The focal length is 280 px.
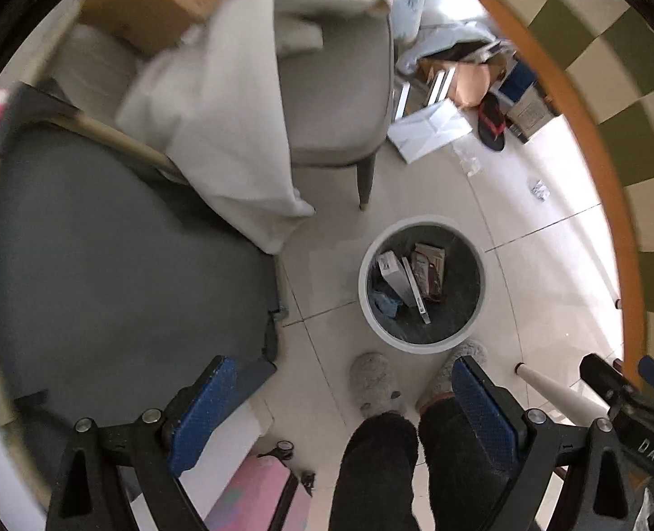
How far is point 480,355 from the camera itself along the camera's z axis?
2.232ft

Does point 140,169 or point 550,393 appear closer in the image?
point 140,169

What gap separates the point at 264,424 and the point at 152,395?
0.545 meters

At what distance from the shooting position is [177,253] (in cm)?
36.0

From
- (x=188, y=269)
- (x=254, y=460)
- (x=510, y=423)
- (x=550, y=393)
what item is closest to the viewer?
(x=510, y=423)

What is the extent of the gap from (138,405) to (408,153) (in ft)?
2.663

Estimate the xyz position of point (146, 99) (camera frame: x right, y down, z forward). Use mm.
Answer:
(-243, -225, 265)

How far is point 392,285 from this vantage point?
56.3 centimetres

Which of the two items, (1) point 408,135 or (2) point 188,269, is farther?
(1) point 408,135

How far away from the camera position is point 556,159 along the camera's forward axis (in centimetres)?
68.1

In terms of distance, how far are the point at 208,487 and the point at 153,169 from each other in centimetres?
57.6

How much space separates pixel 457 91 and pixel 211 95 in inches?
29.29

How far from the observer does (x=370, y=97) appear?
1.054ft

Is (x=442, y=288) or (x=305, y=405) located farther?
(x=305, y=405)

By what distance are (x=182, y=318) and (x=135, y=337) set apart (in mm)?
97

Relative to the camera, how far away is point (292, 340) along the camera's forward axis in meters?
0.753

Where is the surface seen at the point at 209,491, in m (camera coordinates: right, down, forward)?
(-0.246, 0.444, 0.383)

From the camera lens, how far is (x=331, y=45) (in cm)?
33.0

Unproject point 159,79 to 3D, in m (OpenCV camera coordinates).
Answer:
(-0.221, -0.246, 0.255)

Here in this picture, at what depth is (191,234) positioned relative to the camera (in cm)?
39.7

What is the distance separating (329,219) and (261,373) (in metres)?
0.433

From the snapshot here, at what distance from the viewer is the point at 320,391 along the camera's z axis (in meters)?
0.741

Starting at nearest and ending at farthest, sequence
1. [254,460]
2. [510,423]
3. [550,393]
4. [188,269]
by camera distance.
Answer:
[510,423], [188,269], [550,393], [254,460]
